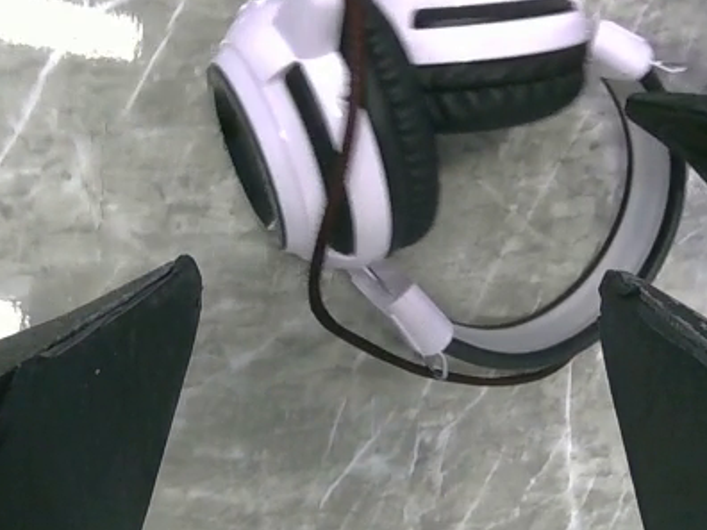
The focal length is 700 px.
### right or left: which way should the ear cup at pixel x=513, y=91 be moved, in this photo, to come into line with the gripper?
Left.

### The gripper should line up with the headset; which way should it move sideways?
Right.

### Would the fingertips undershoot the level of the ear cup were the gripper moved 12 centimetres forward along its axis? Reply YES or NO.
NO.

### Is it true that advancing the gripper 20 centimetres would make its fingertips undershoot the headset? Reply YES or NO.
NO.

